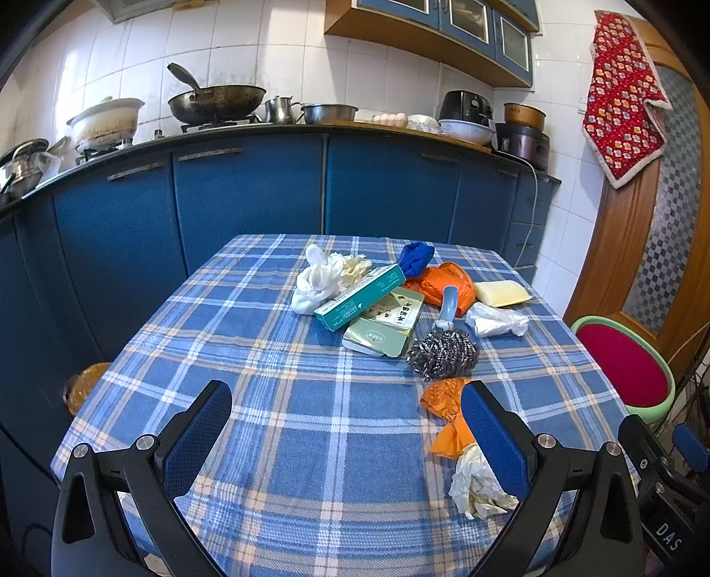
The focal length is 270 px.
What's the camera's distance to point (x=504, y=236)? 105.0 centimetres
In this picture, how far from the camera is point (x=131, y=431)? 15.3 centimetres
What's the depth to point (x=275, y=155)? 57.2 centimetres
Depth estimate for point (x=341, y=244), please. 51.1 centimetres
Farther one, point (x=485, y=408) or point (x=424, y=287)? point (x=424, y=287)
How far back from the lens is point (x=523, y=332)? 26.8 centimetres
